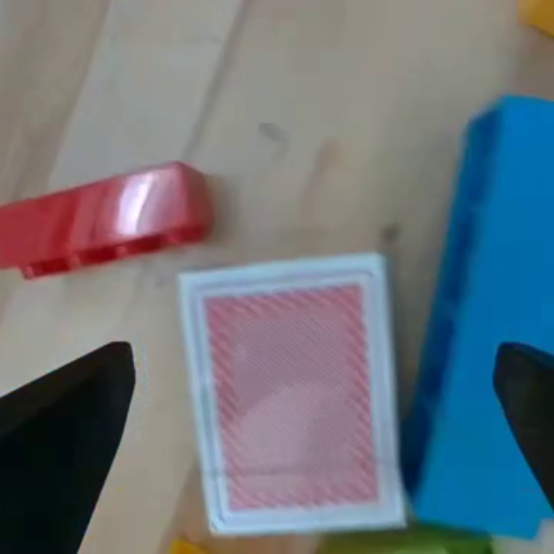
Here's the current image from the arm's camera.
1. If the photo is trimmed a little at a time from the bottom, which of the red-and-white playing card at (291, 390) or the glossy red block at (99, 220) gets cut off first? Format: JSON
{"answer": "the red-and-white playing card"}
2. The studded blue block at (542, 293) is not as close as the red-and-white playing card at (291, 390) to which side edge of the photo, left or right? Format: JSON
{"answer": "left"}
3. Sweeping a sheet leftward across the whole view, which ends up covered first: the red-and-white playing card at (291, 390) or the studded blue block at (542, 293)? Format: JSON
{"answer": "the studded blue block"}
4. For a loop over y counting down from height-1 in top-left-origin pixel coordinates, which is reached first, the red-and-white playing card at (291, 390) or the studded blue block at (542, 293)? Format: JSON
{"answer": "the red-and-white playing card"}
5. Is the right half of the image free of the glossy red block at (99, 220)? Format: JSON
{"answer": "yes"}
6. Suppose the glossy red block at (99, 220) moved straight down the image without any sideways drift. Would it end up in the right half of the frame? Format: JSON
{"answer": "no"}
